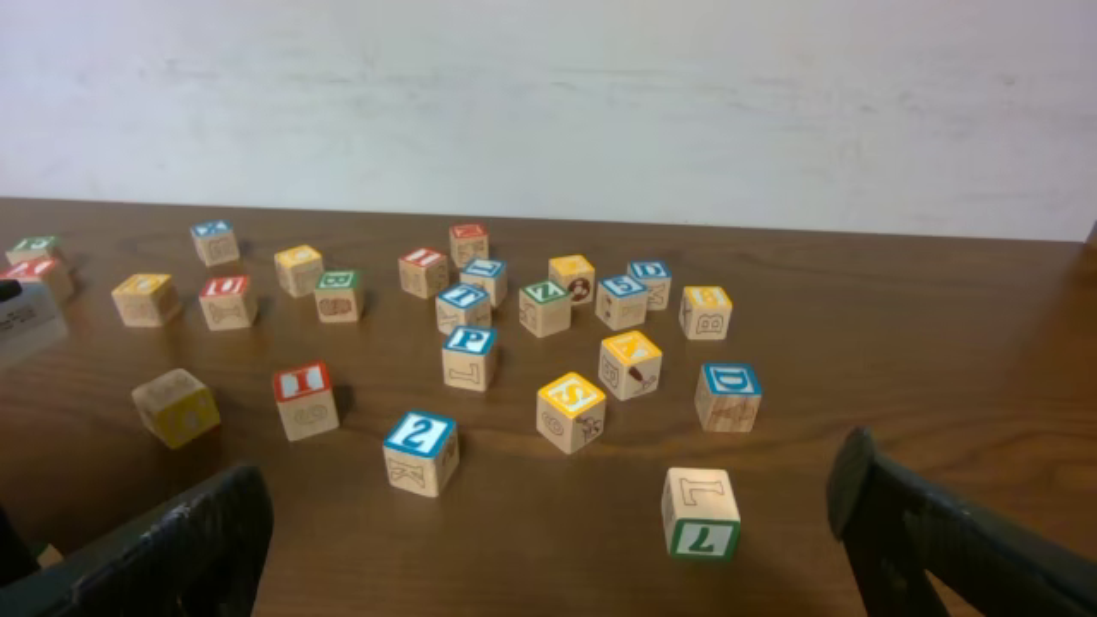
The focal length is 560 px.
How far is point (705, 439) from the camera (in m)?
0.330
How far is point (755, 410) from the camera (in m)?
0.325
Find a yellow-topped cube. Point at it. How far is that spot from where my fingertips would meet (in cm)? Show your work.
Where the fingertips would meet: pixel (542, 510), depth ~ 9.5 cm
Yellow-topped cube: pixel (569, 400), depth ~ 31.2 cm
Forward = object depth - fingertip depth = 31.2 - 9.5 = 21.7 cm
Right of the fingertips ~ 1.5 cm
Down from the fingertips ~ 1.8 cm
Straight-line distance = sqrt(forward**2 + right**2 + down**2) = sqrt(21.7**2 + 1.5**2 + 1.8**2) = 21.8 cm
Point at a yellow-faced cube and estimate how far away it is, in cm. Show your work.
Pixel: (629, 360)
Edges: (629, 333), (629, 398)
Size in pixels = 398 - 333 = 65 px
Physical size ~ 4.2 cm
Depth = focal length * physical size / size in pixels = 560 * 4.2 / 65 = 36.2 cm
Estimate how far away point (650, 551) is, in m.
0.268
